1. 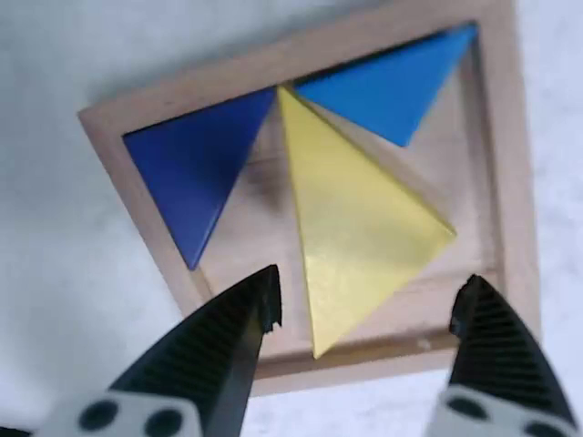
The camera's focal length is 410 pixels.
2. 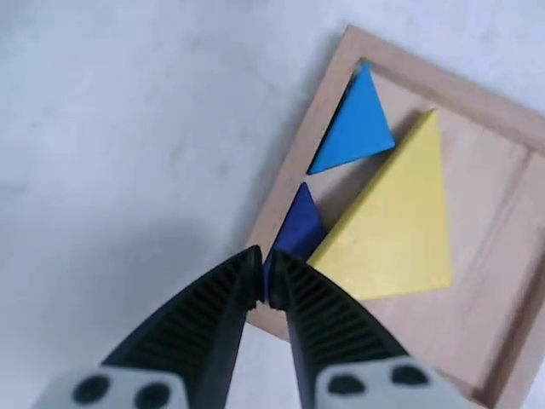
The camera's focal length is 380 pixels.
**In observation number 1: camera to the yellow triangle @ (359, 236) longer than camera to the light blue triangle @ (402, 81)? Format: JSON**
{"result": true}

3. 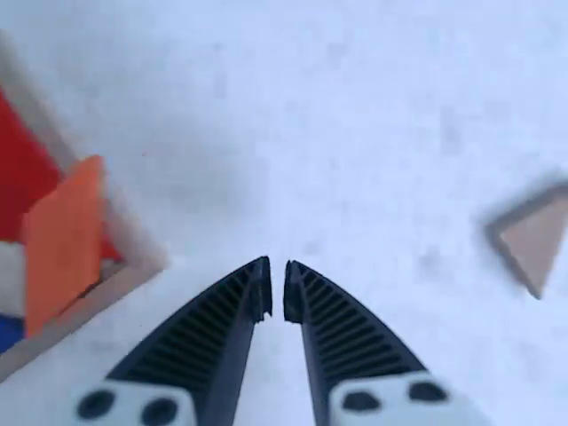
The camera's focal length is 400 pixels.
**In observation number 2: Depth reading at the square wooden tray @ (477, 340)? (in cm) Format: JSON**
{"result_cm": 16.1}

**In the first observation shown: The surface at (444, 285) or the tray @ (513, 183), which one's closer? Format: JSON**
{"result": "tray @ (513, 183)"}

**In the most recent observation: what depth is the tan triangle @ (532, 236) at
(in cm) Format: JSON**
{"result_cm": 14.7}

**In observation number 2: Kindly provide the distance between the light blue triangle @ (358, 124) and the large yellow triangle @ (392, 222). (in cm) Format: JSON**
{"result_cm": 4.1}

